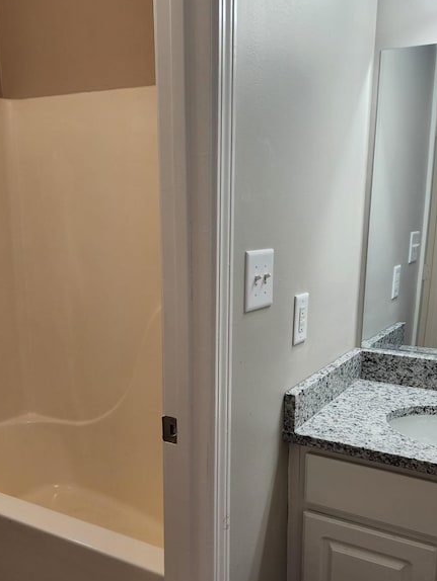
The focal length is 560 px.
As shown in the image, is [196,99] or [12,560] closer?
[196,99]

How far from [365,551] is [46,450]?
162cm

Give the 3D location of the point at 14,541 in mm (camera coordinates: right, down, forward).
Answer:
(-622, 767, 1691)

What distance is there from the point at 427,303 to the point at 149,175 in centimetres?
109

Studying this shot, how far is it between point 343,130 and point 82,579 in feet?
4.83

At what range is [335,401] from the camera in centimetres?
161

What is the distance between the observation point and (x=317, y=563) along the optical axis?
141 cm

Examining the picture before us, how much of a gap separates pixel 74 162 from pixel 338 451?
156 cm

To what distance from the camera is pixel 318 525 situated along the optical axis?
1.40 meters

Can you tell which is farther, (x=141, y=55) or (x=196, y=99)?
(x=141, y=55)

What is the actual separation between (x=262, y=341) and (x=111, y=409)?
1305mm

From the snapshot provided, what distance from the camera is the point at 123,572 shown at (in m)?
1.50

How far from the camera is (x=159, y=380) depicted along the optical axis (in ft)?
7.28

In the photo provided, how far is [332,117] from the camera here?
150 cm

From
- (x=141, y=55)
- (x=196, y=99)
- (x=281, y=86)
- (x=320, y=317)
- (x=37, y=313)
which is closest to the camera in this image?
(x=196, y=99)

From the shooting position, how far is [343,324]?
173cm

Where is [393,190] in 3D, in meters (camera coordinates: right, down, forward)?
(0.55, -0.31, 1.79)

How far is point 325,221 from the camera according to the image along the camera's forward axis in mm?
1518

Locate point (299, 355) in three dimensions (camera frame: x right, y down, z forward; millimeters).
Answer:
(211, 171, 1454)

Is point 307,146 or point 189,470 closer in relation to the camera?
point 189,470

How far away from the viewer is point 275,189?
1.25 meters

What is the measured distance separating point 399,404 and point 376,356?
0.77ft

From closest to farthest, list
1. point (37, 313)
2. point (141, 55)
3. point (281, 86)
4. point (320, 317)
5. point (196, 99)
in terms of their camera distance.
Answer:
point (196, 99), point (281, 86), point (320, 317), point (141, 55), point (37, 313)
